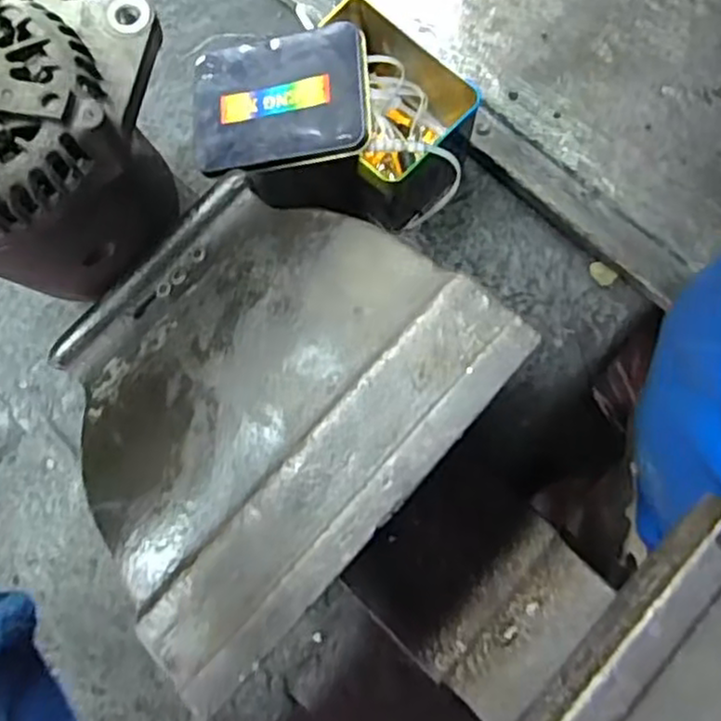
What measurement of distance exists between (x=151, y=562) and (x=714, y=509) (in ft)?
0.751

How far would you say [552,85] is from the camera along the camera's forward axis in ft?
1.846

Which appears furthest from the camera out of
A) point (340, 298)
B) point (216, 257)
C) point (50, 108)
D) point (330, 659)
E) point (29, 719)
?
point (330, 659)

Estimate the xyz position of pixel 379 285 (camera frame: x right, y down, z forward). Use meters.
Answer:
(0.008, -0.035, 0.324)

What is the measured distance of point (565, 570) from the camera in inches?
16.52

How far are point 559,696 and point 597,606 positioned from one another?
11.2 cm

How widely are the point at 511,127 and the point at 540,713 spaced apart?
0.409 m

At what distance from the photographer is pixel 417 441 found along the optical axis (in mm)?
304

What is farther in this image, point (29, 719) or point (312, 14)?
point (312, 14)

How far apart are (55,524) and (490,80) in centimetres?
48.7

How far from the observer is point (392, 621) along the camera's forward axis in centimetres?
41.5

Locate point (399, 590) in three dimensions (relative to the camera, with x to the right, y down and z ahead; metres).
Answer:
(0.020, 0.119, 0.419)

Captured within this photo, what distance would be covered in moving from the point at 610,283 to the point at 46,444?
1.521 feet

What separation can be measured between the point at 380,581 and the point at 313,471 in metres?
0.138

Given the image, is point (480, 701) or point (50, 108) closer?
point (50, 108)

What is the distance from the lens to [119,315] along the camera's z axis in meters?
0.399

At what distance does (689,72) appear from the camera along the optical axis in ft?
1.834

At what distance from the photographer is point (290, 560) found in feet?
0.999

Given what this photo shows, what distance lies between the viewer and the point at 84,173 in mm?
305

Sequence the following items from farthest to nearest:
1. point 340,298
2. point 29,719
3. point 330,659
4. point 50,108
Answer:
point 330,659 → point 340,298 → point 50,108 → point 29,719

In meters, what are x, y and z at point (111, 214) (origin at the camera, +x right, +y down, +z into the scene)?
(-0.123, -0.073, 0.348)

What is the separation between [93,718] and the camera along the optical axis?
0.561m

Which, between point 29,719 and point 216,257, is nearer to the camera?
point 29,719
